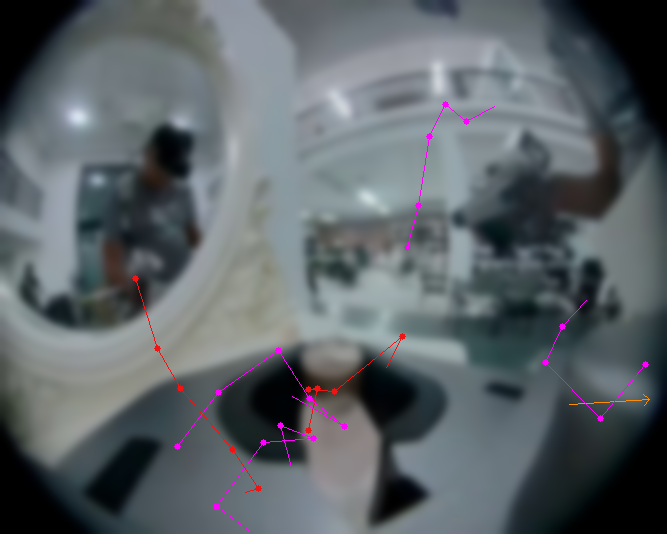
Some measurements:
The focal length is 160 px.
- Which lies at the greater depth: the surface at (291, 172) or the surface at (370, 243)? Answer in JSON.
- {"value": "surface at (370, 243)"}
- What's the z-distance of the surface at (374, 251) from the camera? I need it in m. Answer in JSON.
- {"value_m": 4.53}
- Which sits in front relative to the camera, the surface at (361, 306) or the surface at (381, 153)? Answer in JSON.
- {"value": "surface at (381, 153)"}
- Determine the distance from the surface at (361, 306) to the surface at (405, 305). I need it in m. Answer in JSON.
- {"value_m": 0.82}
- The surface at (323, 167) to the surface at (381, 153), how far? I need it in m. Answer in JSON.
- {"value_m": 0.96}
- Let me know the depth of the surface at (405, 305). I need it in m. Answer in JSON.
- {"value_m": 2.66}
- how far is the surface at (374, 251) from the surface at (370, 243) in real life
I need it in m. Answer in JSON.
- {"value_m": 0.28}
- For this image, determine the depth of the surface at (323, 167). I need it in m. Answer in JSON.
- {"value_m": 2.36}
